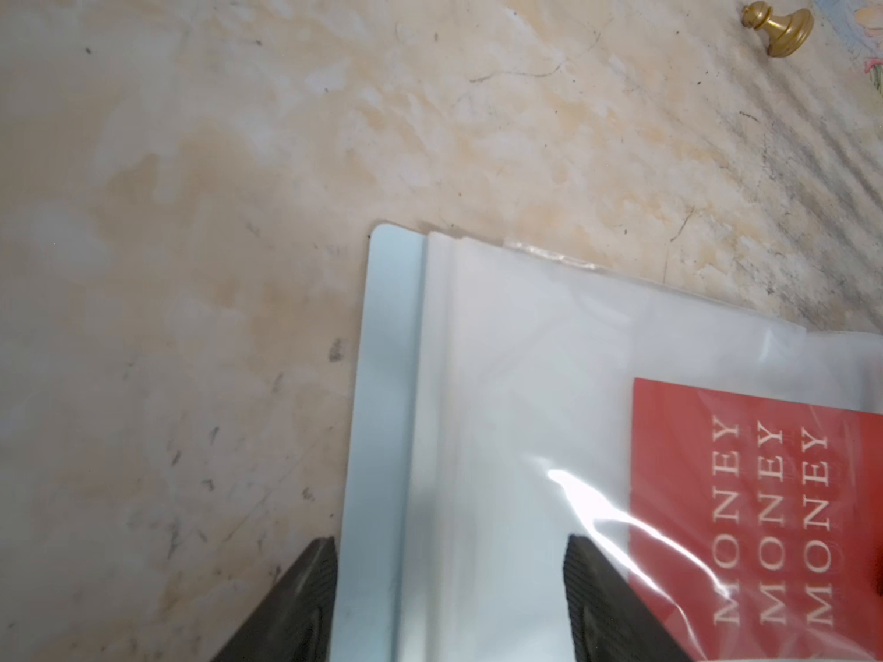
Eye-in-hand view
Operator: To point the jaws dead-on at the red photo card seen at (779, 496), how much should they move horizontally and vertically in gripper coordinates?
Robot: Move the gripper 12.5 cm right and 3.0 cm down.
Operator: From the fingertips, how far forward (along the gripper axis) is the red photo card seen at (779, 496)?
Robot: 4.6 cm forward.
